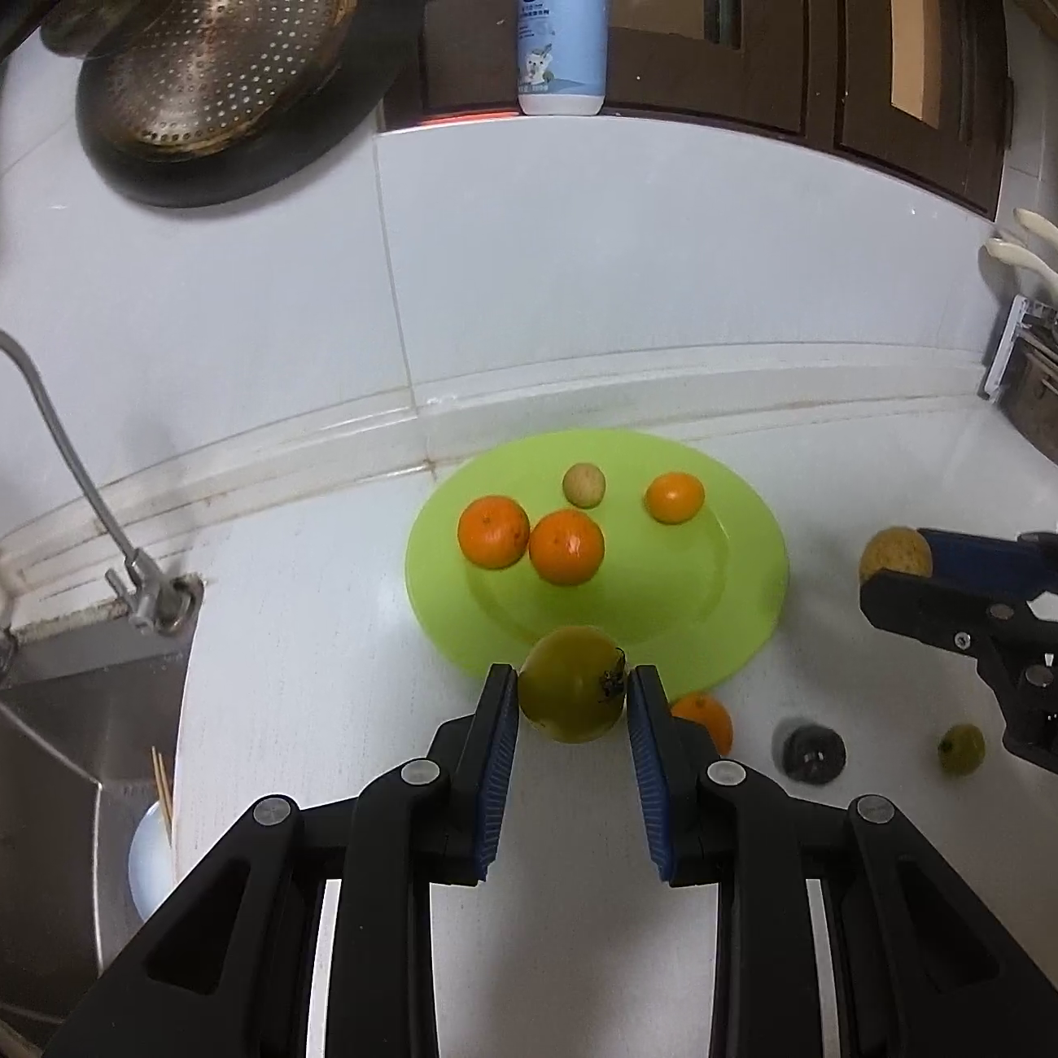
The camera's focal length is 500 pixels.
**Say how far the pale round fruit at <582, 483> is from the small green fruit at <960, 748>. In centimeters, please.**
26

**How far would I have to move to get from the dark drain plug at <809, 752> to the white worktop at <292, 693> in a straight line? In centimeters, please.**
25

**Could you estimate how far the green plate is from the camera? In centimeters, please.**
24

**The yellow-green fruit at <570, 693> and the pale round fruit at <582, 483>: which is further from the camera?**
pale round fruit

